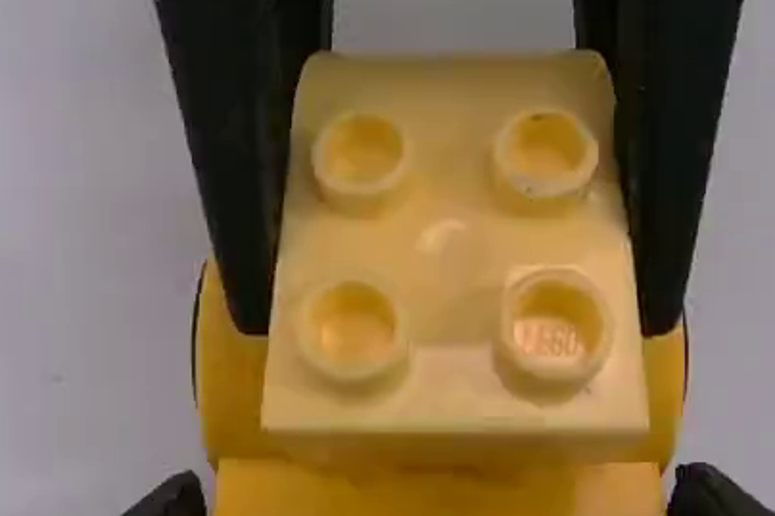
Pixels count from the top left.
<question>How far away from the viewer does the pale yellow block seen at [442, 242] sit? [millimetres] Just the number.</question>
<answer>72</answer>
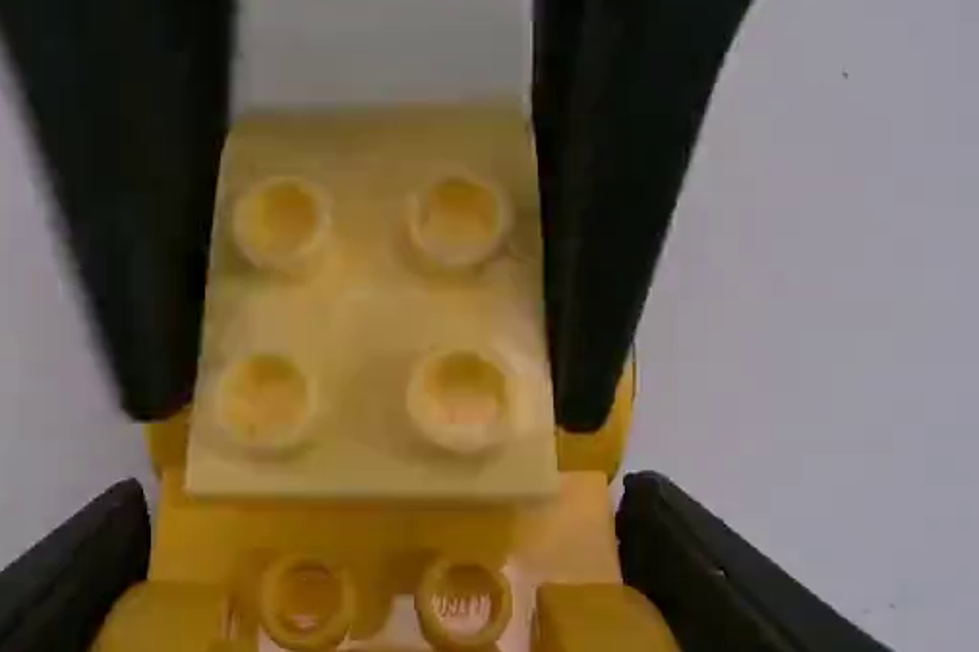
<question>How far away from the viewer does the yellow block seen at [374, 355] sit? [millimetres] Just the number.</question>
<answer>77</answer>
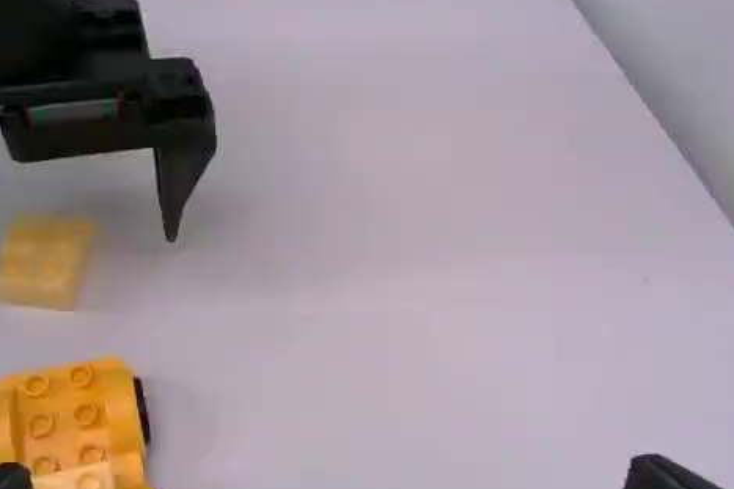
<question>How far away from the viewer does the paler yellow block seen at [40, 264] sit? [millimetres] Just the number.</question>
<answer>268</answer>
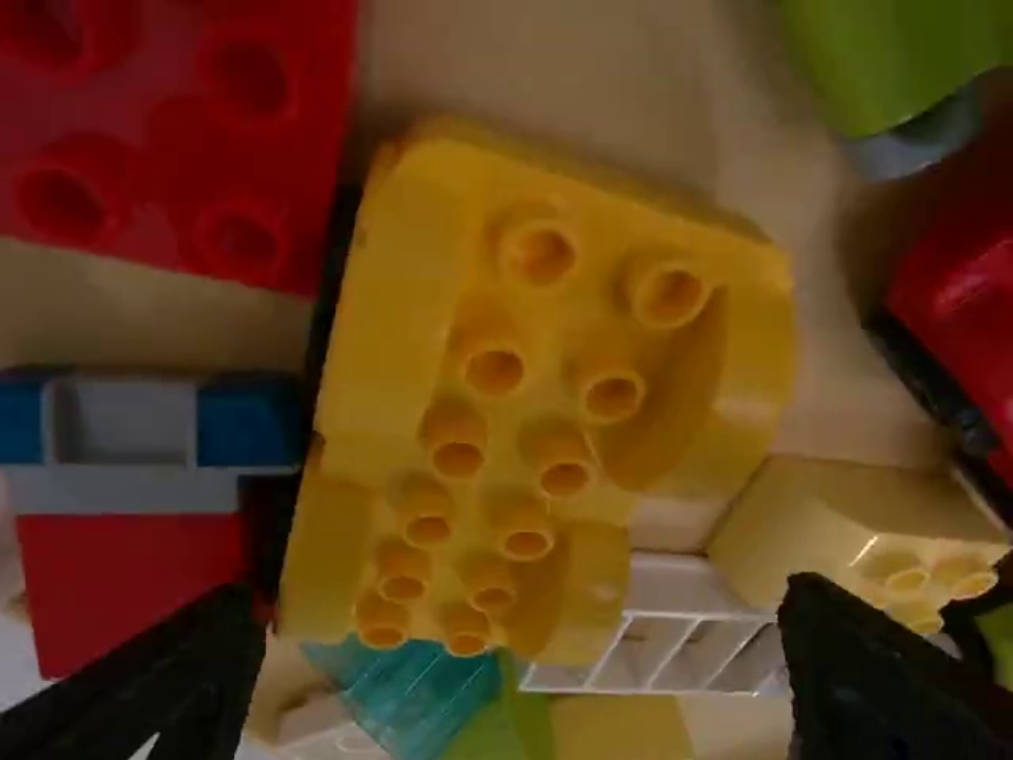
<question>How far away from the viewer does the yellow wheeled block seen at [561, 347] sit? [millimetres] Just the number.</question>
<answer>80</answer>
